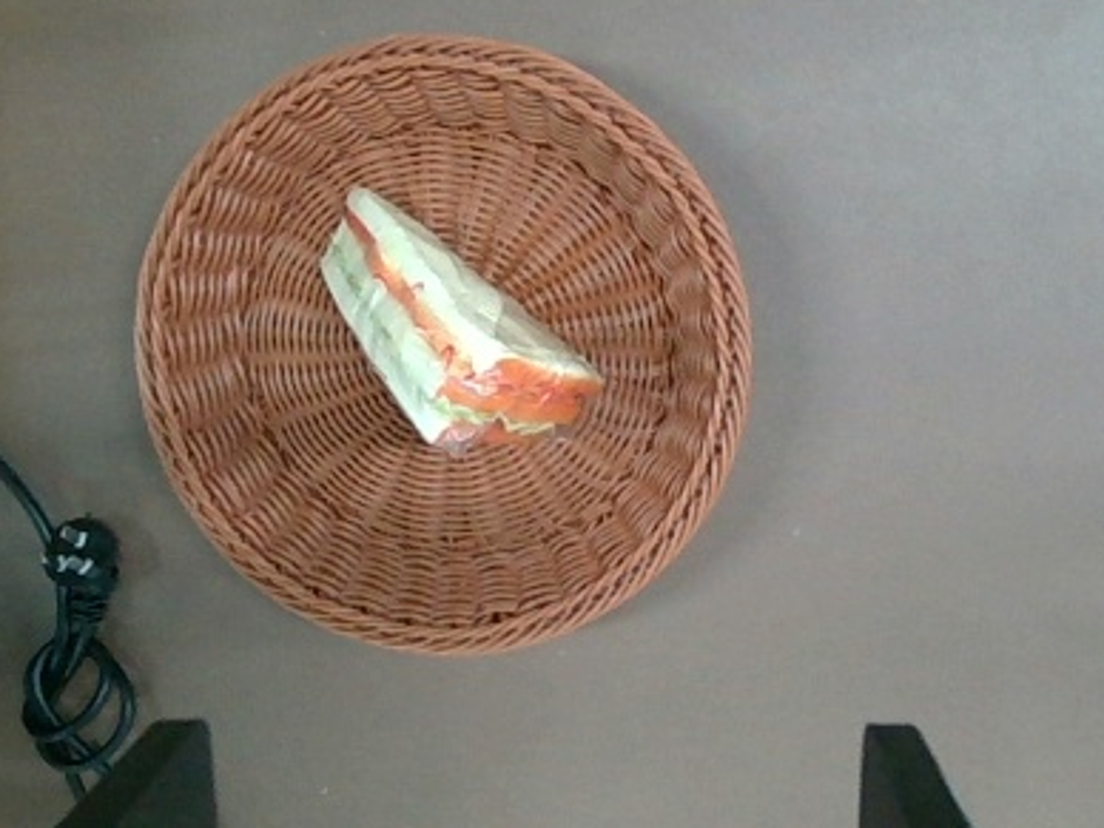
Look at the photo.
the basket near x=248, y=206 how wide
292mm.
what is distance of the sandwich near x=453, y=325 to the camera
455mm.
